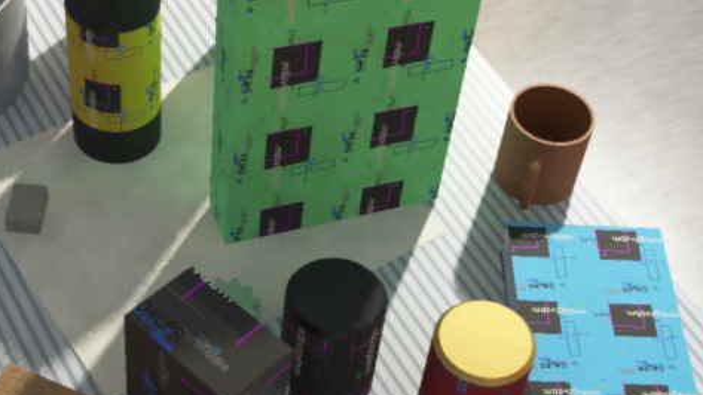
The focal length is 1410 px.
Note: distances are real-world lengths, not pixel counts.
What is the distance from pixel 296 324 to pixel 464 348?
119 millimetres

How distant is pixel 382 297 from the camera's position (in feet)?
3.308

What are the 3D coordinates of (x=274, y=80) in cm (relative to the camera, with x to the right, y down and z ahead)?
(-5.7, -8.6, 103.9)

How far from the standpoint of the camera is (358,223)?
3.924ft

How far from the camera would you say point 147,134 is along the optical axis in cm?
120.4

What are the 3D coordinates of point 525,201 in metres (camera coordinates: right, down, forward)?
(0.145, 0.003, 1.176)

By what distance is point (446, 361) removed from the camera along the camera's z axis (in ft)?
3.213

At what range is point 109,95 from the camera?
3.775ft

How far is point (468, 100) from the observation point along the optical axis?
130.9cm

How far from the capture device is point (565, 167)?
119.8cm

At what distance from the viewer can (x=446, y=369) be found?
979mm

